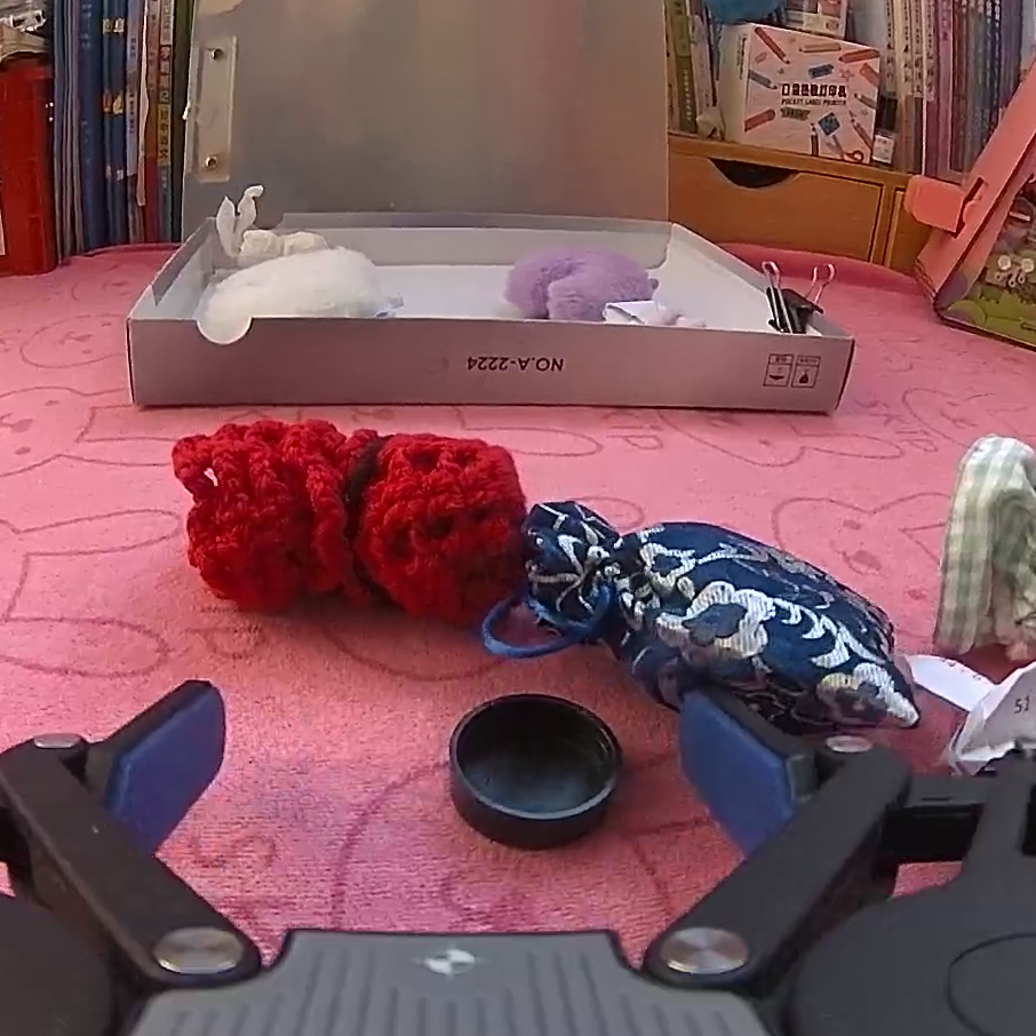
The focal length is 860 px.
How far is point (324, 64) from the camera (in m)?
0.50
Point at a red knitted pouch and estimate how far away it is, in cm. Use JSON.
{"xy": [347, 523], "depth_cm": 19.5}
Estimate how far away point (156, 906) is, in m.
0.06
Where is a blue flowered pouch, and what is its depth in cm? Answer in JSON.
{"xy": [718, 631], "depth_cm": 14.6}
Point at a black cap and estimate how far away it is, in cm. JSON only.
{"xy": [535, 786], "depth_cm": 16.0}
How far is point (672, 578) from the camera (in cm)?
16.0
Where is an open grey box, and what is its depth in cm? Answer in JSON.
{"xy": [488, 361], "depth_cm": 31.9}
